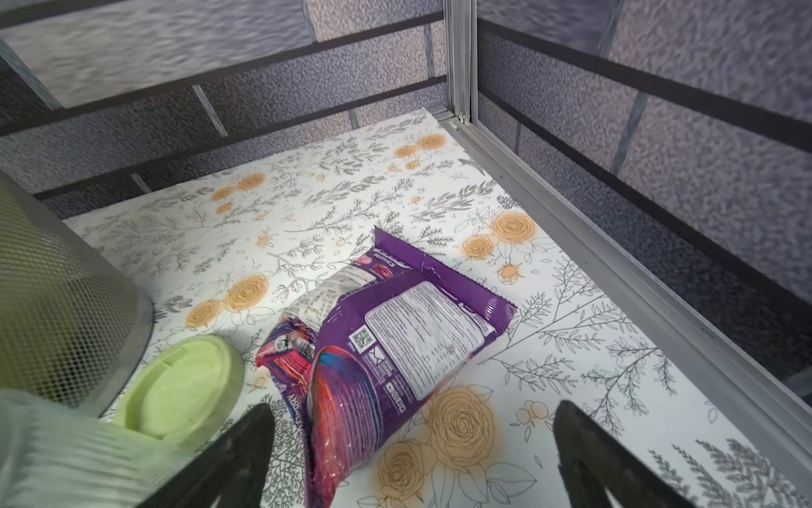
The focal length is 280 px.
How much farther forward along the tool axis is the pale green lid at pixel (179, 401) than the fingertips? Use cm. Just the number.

7.3

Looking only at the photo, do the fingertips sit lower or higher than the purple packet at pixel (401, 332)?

lower

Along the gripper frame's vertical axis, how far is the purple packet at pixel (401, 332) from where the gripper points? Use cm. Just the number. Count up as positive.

-3.1

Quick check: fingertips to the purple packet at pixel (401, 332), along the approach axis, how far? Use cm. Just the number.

7.6

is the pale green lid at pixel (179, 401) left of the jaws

yes

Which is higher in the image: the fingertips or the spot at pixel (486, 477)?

the fingertips

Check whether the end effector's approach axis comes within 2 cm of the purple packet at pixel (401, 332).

no

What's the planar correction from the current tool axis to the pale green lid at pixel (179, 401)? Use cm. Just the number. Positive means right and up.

[-16.5, -8.7]

